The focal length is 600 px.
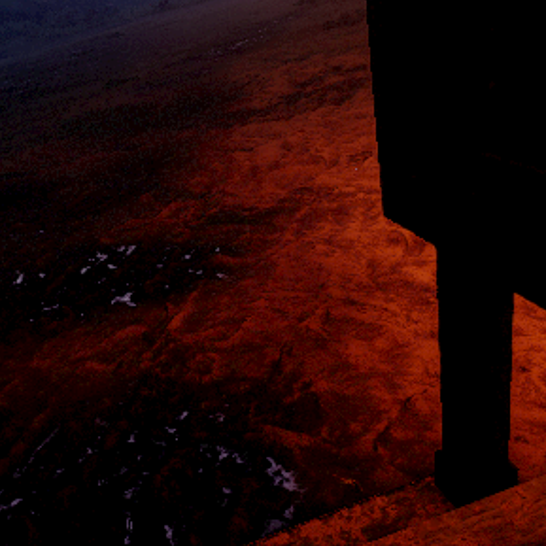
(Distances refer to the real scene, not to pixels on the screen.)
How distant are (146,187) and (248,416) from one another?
2.84 metres

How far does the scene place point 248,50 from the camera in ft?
28.9

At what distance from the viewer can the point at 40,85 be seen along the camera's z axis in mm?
10952

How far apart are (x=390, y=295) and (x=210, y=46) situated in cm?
879

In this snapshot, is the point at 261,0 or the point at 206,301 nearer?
the point at 206,301

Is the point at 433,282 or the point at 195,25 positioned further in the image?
the point at 195,25

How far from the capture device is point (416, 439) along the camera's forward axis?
1992mm

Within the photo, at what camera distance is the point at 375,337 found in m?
2.49

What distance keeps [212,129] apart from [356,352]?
3759mm

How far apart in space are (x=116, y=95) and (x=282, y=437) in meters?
6.69

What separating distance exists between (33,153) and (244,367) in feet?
16.1

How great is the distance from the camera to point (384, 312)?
8.60 ft

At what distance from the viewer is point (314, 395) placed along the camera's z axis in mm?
2216

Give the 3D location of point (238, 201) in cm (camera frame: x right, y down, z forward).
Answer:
(-25, -47, 403)

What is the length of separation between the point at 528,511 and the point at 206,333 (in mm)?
1573

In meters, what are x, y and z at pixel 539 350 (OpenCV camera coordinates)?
(0.89, 0.27, 2.27)

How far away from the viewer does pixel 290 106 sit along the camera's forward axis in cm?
582

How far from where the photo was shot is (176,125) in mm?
6127

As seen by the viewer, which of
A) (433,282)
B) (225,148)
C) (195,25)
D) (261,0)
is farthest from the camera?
(261,0)

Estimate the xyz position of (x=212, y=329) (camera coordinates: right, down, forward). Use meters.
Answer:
(-0.28, 0.26, 2.70)

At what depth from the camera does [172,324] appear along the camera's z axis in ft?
9.03

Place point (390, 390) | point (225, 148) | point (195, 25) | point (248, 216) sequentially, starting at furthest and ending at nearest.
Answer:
point (195, 25) > point (225, 148) > point (248, 216) > point (390, 390)
